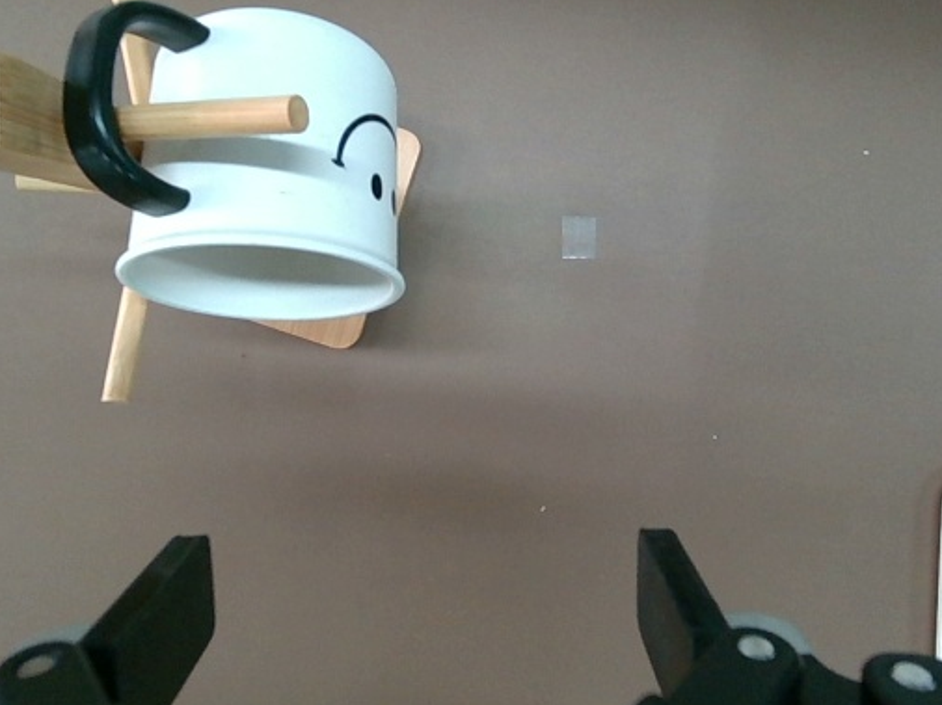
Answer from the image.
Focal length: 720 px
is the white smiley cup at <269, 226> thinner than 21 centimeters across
Yes
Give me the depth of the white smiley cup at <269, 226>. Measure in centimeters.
21.3
